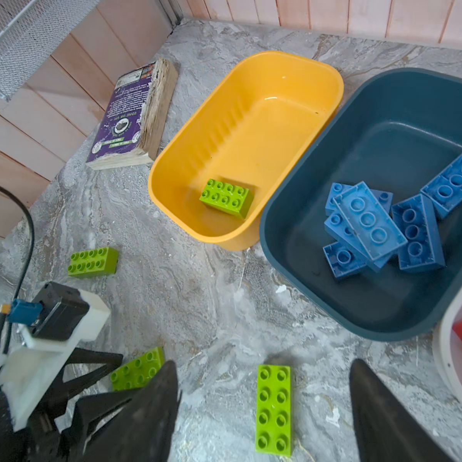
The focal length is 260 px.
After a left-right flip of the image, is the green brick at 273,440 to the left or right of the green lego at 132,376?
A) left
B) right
A
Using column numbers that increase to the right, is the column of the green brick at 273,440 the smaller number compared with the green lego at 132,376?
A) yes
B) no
B
